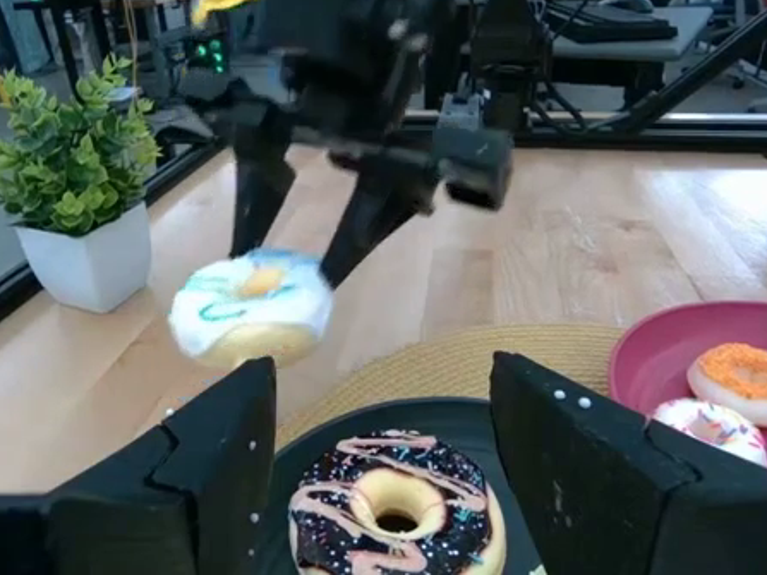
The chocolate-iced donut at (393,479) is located 0.137 m from the end effector's fingertips.
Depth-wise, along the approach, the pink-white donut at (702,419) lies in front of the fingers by 0.124 m.
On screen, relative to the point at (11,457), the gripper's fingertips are higher.
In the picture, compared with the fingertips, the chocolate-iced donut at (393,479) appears lower.
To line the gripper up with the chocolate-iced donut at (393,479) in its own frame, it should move 0.017 m right and 0.103 m down.
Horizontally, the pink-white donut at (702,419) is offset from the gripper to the right.
